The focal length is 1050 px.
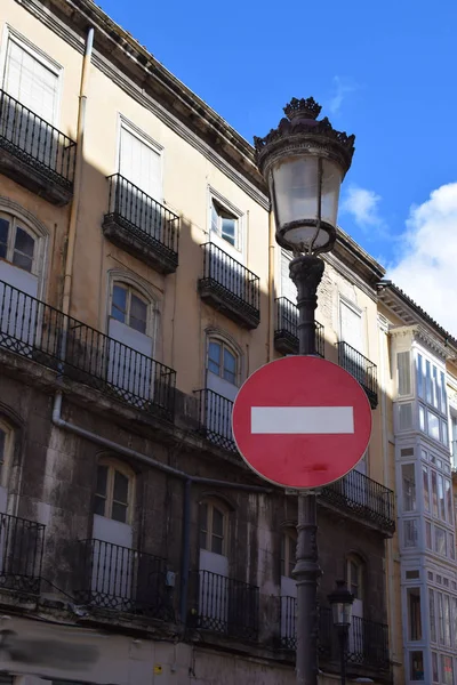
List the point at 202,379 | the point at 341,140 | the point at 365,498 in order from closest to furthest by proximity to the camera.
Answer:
the point at 341,140
the point at 202,379
the point at 365,498

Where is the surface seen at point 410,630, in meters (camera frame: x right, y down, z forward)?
(4.50, 7.13, 25.84)

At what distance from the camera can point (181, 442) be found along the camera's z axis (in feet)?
62.2

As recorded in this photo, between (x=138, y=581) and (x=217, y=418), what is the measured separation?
4084 mm

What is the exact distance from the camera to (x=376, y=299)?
2894cm

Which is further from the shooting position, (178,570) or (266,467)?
(178,570)

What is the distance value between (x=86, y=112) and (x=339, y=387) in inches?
567

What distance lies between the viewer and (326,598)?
2302 centimetres

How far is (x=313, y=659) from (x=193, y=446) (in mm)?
13885

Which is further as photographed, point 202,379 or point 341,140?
point 202,379

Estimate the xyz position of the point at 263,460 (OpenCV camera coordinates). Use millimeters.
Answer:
(179, 608, 5379)

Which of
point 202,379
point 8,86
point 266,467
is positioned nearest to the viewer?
point 266,467

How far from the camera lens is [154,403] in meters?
18.4

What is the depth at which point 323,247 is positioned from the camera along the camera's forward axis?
6.58 metres

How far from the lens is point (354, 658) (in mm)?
22641

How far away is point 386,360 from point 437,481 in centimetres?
350

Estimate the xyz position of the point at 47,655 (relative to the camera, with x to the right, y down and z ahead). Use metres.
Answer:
(-2.64, 4.57, 15.24)

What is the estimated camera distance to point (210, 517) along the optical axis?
793 inches

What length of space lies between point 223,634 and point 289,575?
3.47 m

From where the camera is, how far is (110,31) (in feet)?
64.4

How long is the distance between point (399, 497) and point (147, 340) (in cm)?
1036

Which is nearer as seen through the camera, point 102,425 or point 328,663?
point 102,425

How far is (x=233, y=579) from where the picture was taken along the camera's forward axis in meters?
19.6
